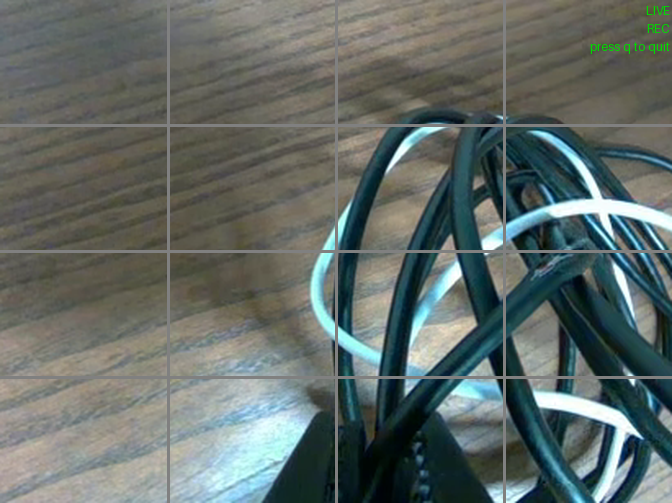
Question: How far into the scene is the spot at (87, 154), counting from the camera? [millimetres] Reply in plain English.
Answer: The depth of the spot at (87, 154) is 171mm.

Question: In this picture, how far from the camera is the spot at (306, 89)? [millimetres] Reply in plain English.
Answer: The distance between the lens and the spot at (306, 89) is 184mm.

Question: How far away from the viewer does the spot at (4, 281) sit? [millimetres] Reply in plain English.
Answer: Seen from the camera, the spot at (4, 281) lies at a depth of 164mm.

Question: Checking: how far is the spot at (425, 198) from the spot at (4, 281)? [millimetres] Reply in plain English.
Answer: The spot at (425, 198) and the spot at (4, 281) sit about 134mm from each other.

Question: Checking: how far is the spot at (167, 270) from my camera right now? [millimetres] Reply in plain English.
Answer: Measured from the camera, the spot at (167, 270) is 171mm away.

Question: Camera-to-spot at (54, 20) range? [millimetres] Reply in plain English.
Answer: The camera sees the spot at (54, 20) at a depth of 173mm.

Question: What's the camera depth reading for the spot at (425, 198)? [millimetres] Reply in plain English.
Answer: The depth of the spot at (425, 198) is 187mm.

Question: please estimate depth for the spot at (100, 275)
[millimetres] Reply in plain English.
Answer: Judging by eye, the spot at (100, 275) is 168mm from the camera.

